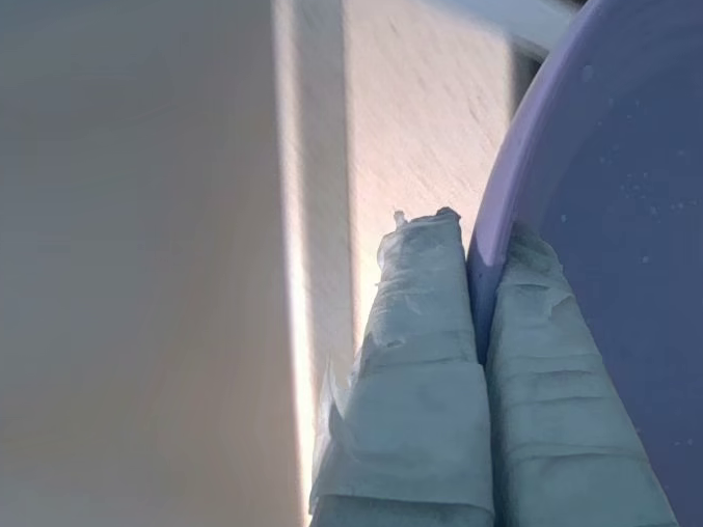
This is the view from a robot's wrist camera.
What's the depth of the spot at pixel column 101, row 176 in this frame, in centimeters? About 40.3 centimeters
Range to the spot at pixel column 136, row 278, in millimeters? About 421 millimeters
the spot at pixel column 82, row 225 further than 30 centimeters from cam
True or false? True
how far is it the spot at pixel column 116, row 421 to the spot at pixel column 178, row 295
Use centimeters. About 8.6 centimeters
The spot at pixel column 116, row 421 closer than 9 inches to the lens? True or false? False
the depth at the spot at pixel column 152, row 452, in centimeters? About 44.0 centimeters
